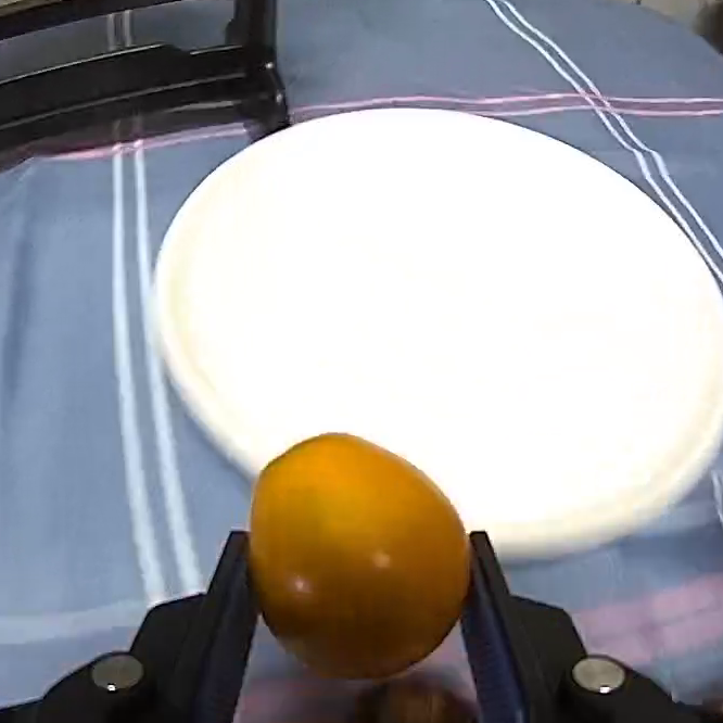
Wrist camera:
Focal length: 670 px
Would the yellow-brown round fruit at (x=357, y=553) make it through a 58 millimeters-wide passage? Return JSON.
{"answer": true}
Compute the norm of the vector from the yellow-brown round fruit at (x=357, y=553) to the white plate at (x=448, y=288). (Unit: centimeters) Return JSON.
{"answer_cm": 22.8}
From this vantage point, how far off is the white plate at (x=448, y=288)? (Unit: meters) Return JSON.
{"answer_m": 0.311}
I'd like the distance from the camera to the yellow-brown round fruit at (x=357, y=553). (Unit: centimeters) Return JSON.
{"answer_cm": 9.8}
